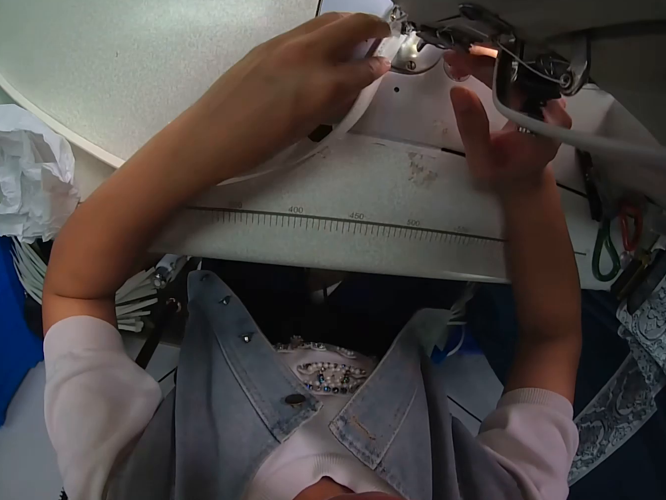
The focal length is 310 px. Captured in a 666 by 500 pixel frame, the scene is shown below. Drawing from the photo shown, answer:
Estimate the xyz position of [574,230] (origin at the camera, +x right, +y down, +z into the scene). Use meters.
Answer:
(0.283, -0.025, 0.276)

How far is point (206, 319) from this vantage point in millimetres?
338

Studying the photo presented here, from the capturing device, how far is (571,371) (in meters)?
0.23

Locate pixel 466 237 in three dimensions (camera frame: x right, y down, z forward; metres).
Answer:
(0.124, -0.012, 0.265)

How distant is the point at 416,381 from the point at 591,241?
27.7 centimetres

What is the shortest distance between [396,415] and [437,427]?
0.166 ft

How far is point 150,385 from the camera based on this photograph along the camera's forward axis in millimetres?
202

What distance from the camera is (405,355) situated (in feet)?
0.92

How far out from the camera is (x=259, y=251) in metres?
0.26

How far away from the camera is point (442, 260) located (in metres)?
0.28

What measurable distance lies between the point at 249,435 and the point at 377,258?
18.4cm

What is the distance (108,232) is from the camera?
7.07 inches

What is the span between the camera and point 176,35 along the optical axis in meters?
0.17

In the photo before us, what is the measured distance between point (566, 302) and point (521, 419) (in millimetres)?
115

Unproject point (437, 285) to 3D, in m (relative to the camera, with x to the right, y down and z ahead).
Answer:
(0.180, 0.060, 0.501)

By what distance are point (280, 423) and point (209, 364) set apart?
10.5 cm

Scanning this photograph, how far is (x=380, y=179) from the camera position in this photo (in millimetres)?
239
